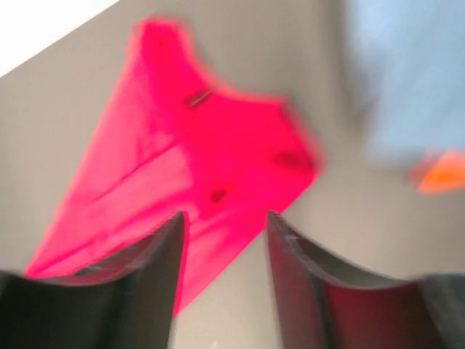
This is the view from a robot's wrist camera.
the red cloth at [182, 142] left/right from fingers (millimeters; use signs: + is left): 47
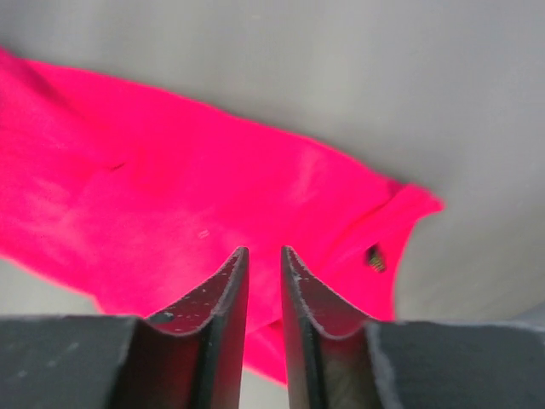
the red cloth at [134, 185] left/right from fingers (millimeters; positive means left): 118
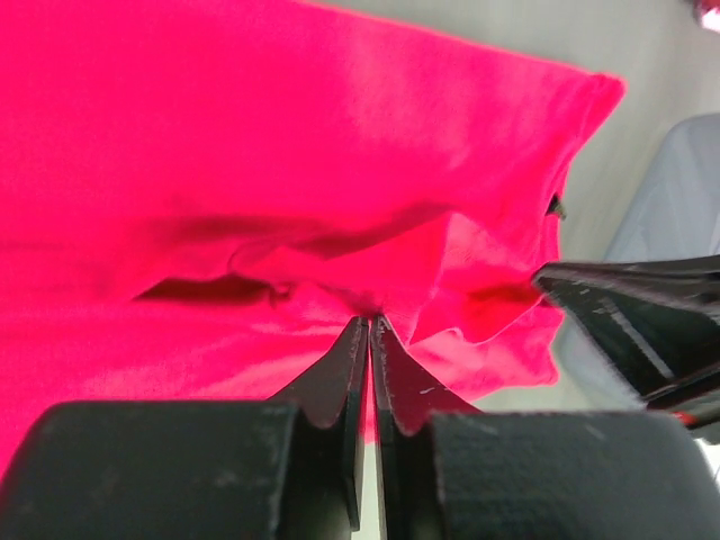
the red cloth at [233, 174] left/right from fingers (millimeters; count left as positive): 49
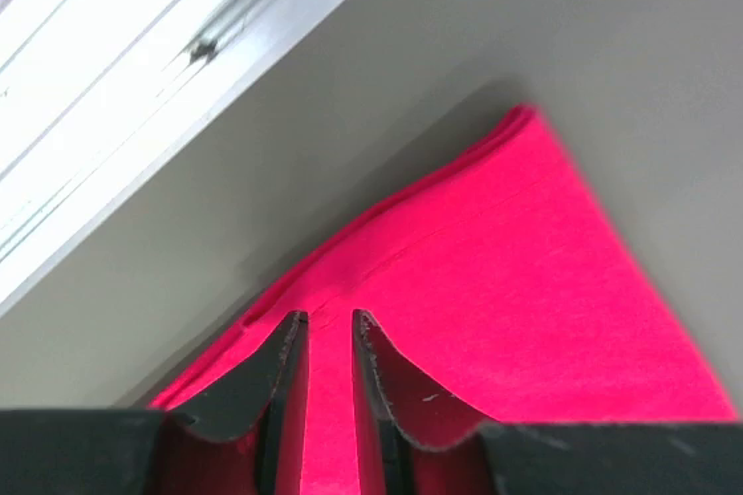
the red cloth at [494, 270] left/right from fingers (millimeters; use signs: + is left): -54
